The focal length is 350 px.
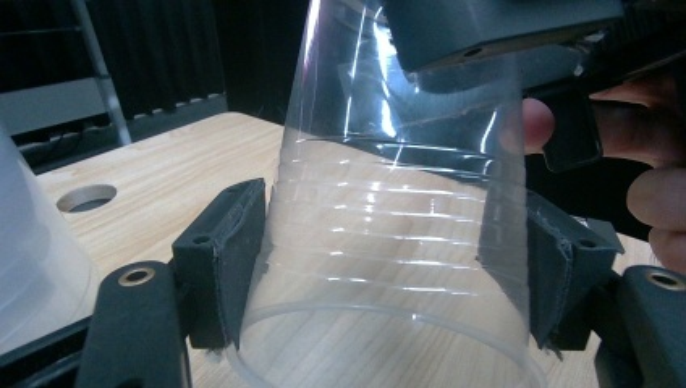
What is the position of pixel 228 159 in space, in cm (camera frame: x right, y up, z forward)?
(-13.4, 4.1, 41.2)

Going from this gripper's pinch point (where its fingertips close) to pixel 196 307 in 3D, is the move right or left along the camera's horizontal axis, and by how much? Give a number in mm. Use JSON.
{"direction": "left", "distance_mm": 40}

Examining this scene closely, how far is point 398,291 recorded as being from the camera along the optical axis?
0.066m

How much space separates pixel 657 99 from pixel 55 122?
1.804 m

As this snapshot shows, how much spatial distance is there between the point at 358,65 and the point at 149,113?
2.385 m

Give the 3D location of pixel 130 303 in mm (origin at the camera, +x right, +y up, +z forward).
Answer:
(-37, -19, 60)

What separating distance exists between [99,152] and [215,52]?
0.992 meters

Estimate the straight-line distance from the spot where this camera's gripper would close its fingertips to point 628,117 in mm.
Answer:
101

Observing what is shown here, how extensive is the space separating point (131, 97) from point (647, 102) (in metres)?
2.318

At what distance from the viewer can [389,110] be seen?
71 mm

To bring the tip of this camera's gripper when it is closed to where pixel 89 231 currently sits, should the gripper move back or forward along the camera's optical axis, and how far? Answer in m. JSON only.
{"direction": "forward", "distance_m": 0.182}

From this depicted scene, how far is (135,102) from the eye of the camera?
1992mm

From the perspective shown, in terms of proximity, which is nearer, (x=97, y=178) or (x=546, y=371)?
(x=546, y=371)

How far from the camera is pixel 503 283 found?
0.224 ft

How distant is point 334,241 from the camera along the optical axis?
0.070m

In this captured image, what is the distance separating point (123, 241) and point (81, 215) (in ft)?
0.216

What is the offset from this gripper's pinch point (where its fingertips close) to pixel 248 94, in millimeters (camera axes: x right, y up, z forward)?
(-392, 411, 1303)

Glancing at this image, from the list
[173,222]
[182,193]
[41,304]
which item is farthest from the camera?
[182,193]

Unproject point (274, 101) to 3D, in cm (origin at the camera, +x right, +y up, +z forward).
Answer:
(-27.9, 37.9, 142.4)

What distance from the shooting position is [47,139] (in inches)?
68.88

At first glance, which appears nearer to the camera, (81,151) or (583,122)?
(583,122)

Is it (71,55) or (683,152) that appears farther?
(71,55)

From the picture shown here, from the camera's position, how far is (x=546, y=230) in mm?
73

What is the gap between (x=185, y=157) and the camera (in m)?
0.414

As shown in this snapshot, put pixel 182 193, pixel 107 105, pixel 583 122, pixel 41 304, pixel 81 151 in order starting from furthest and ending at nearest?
pixel 81 151 → pixel 107 105 → pixel 182 193 → pixel 583 122 → pixel 41 304

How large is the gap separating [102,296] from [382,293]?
1.98 inches

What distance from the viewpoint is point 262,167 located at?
399 mm
